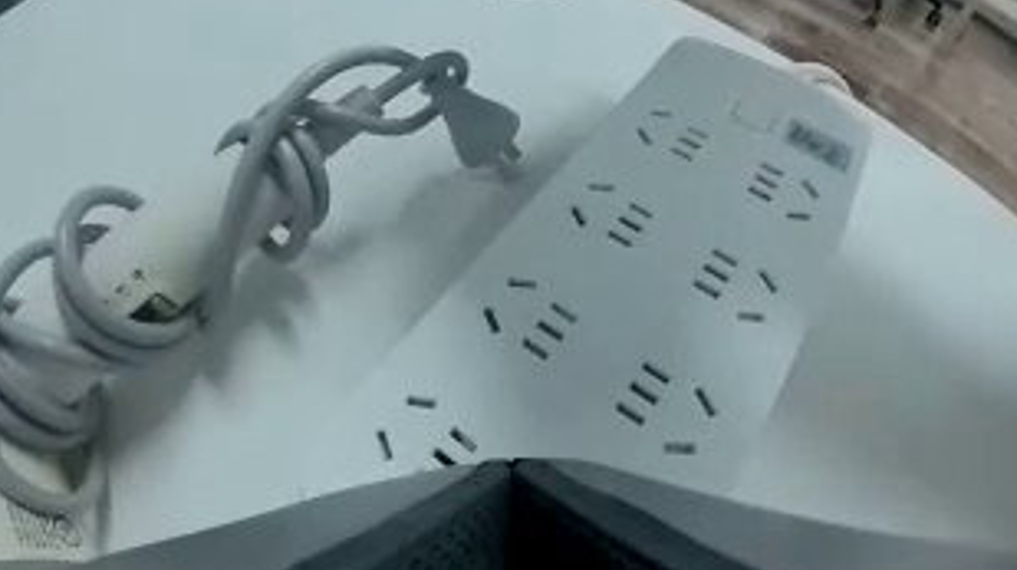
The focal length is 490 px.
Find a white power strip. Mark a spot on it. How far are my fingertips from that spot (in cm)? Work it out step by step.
Where the fingertips would meet: at (534, 445), depth ≈ 11.0 cm
White power strip: at (630, 324), depth ≈ 12.9 cm
Ahead = object depth - fingertip depth = 12.9 - 11.0 = 1.9 cm
Right of the fingertips ≈ 2.7 cm
Down from the fingertips ≈ -2.5 cm
Distance = sqrt(ahead^2 + right^2 + down^2) = sqrt(1.9^2 + 2.7^2 + (-2.5)^2) = 4.1 cm
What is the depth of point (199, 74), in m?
0.260
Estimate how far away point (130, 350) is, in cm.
12.1
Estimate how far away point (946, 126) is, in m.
1.250
